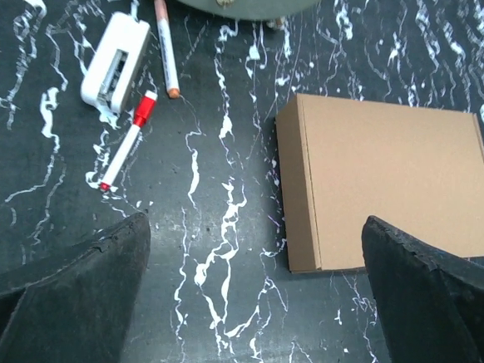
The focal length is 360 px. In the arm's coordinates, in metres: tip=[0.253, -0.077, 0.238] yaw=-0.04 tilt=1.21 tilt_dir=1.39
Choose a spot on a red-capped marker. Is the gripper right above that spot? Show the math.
Red-capped marker: pixel (143, 112)
Where the gripper would land: (174, 258)
Gap right in the picture ~ -0.044 m
Gap up in the picture ~ 0.142 m
Picture right, in the arm's axes = (cos(yaw), sin(yaw)) = (cos(-0.04), sin(-0.04)) = (0.999, -0.040)
Picture up, in the arm's axes = (-sin(yaw), cos(yaw)) = (0.040, 0.999)
Move = gap right * picture right + gap up * picture up = -0.044 * (0.999, -0.040) + 0.142 * (0.040, 0.999) = (-0.038, 0.144) m
New position = tip + move = (0.253, -0.077) + (-0.038, 0.144) = (0.215, 0.067) m
Distance to move = sqrt((-0.038)**2 + 0.144**2) = 0.149 m
Lined up (within 0.02 m)? 0.149 >= 0.02, so no
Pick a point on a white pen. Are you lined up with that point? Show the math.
White pen: pixel (160, 6)
Where the gripper would land: (174, 258)
Gap right in the picture ~ -0.040 m
Gap up in the picture ~ 0.278 m
Picture right, in the arm's axes = (cos(yaw), sin(yaw)) = (cos(-0.04), sin(-0.04)) = (0.999, -0.040)
Picture up, in the arm's axes = (-sin(yaw), cos(yaw)) = (0.040, 0.999)
Move = gap right * picture right + gap up * picture up = -0.040 * (0.999, -0.040) + 0.278 * (0.040, 0.999) = (-0.029, 0.279) m
New position = tip + move = (0.253, -0.077) + (-0.029, 0.279) = (0.224, 0.202) m
Distance to move = sqrt((-0.029)**2 + 0.279**2) = 0.281 m
Lined up (within 0.02 m)? 0.281 >= 0.02, so no
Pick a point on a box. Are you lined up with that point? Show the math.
Box: pixel (385, 160)
Where the gripper would land: (174, 258)
Gap right in the picture ~ 0.209 m
Gap up in the picture ~ 0.106 m
Picture right, in the arm's axes = (cos(yaw), sin(yaw)) = (cos(-0.04), sin(-0.04)) = (0.999, -0.040)
Picture up, in the arm's axes = (-sin(yaw), cos(yaw)) = (0.040, 0.999)
Move = gap right * picture right + gap up * picture up = 0.209 * (0.999, -0.040) + 0.106 * (0.040, 0.999) = (0.213, 0.098) m
New position = tip + move = (0.253, -0.077) + (0.213, 0.098) = (0.466, 0.021) m
Distance to move = sqrt(0.213**2 + 0.098**2) = 0.234 m
Lined up (within 0.02 m)? 0.234 >= 0.02, so no
